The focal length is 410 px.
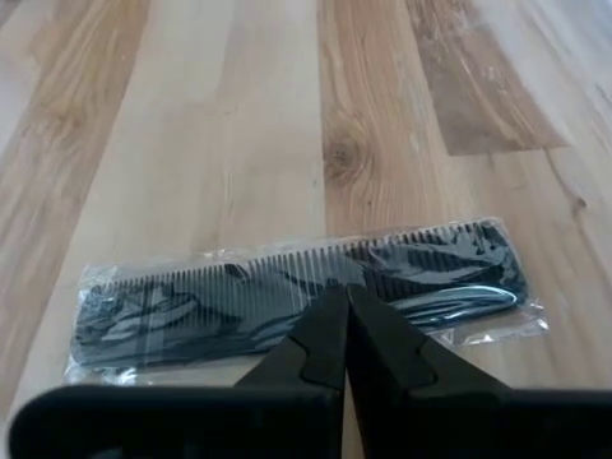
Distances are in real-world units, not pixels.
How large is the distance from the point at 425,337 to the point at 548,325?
0.084 m

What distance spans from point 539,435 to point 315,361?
0.036m

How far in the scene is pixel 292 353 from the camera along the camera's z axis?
6.9 cm

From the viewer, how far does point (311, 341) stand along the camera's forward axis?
7.3cm

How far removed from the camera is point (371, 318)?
0.083 m

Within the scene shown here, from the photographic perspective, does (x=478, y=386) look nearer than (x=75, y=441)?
No

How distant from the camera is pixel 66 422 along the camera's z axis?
0.035 m

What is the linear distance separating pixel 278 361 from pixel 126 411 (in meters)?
0.033

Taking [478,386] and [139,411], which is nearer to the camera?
[139,411]

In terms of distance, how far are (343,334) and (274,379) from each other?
0.021m

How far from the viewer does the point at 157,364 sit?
0.131m

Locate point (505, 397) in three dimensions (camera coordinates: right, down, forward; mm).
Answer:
(17, 15, 36)

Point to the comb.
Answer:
[300, 296]

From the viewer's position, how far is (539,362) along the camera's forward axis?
12.8cm

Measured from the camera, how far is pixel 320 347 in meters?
0.070

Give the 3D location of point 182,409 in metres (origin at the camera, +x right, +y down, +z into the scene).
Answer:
(-0.010, 0.015, 0.035)

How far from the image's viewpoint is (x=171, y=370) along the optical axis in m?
0.130
